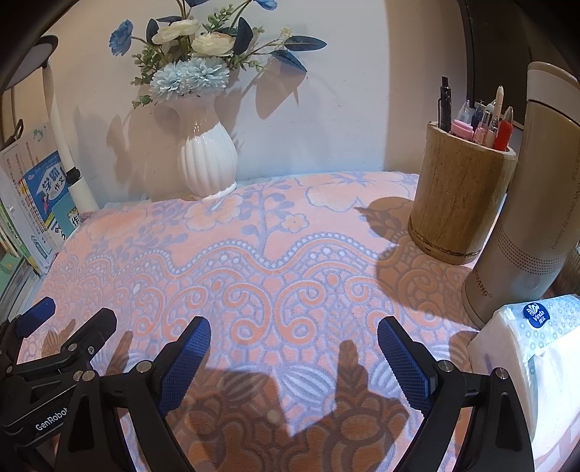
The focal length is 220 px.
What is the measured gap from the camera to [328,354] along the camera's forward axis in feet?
0.445

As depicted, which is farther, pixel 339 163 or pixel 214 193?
pixel 339 163

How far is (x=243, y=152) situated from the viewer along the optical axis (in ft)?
1.119

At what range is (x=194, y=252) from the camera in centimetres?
22.3

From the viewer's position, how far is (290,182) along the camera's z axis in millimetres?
312

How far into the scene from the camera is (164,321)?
16.2 centimetres

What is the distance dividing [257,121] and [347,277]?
0.282 meters

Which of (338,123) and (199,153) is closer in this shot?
(199,153)

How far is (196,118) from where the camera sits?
238mm

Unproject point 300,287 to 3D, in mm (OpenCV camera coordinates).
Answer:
(7, 24, 180)

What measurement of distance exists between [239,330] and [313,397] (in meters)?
0.071

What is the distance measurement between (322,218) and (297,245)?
0.052 metres

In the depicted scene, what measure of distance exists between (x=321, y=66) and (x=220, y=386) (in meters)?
0.398

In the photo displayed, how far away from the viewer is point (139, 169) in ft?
1.113

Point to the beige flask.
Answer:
(526, 218)

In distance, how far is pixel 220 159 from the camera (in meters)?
0.275

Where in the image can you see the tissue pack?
(526, 349)

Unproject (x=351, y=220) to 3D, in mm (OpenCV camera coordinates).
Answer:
(65, -40, 237)

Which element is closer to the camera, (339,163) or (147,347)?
(147,347)
